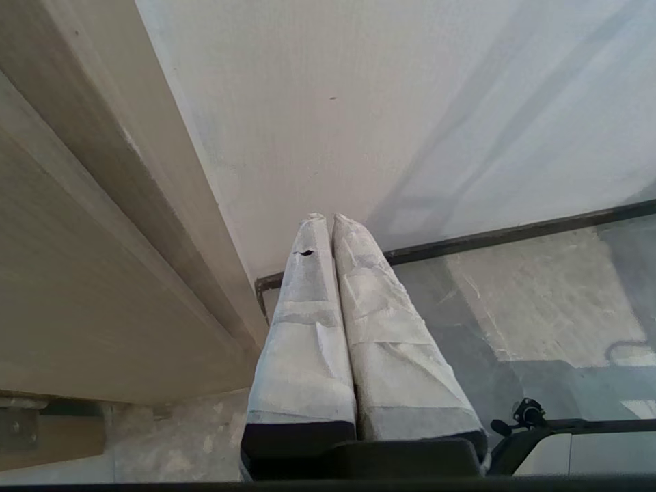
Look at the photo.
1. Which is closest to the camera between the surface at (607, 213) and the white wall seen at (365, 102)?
white wall seen at (365, 102)
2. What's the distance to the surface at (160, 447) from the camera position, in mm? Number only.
642
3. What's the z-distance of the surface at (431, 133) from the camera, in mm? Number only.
437
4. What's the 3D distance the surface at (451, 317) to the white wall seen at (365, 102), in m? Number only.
0.482
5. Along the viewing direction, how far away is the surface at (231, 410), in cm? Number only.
67.8
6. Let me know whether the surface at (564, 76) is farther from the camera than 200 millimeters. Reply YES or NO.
YES
